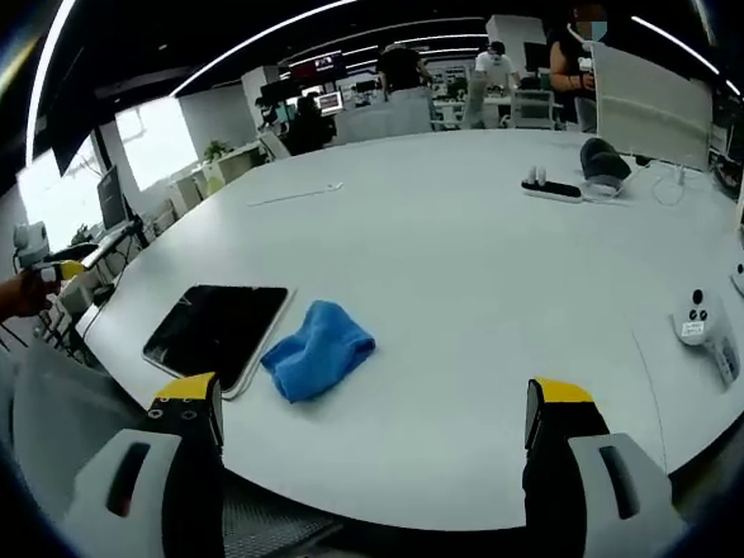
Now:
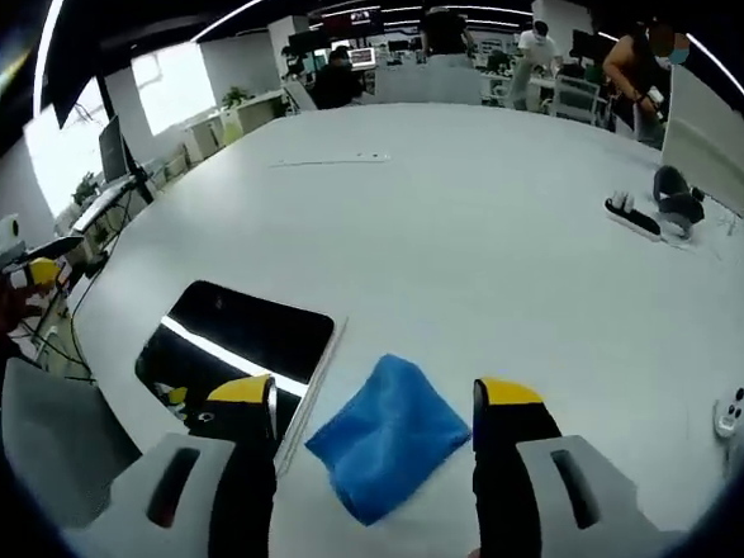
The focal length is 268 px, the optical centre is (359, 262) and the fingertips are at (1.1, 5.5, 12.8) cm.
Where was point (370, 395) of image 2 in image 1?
[306, 326]
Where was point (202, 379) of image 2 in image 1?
[193, 349]
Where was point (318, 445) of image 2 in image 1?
[268, 359]
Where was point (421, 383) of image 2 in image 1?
[338, 312]
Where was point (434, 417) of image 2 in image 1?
[348, 333]
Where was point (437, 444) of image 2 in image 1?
[348, 347]
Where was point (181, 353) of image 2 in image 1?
[180, 335]
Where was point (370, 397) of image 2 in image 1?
[306, 327]
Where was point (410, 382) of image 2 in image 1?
[330, 311]
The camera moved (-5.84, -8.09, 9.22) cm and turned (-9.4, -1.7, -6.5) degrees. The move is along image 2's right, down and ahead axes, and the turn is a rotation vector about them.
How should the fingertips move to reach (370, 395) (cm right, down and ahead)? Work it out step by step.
Match in image 1: (306, 326)
Lens distortion: too large to triangulate
Estimated depth ~ 18.0 cm
Right of the camera ~ 0.8 cm
Down from the camera ~ 9.8 cm
From the fingertips = (right, down, depth) - fingertips = (0.8, 9.8, 18.0) - (1.1, 5.5, 12.8) = (-0.3, 4.3, 5.2) cm
Is that point where the fingertips would close? no
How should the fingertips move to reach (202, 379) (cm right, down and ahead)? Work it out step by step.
Match in image 1: (193, 349)
Lens distortion: too large to triangulate
Estimated depth ~ 20.6 cm
Right of the camera ~ -15.1 cm
Down from the camera ~ 11.2 cm
From the fingertips = (right, down, depth) - fingertips = (-15.1, 11.2, 20.6) - (1.1, 5.5, 12.8) = (-16.2, 5.7, 7.8) cm
Is that point where the fingertips would close? no
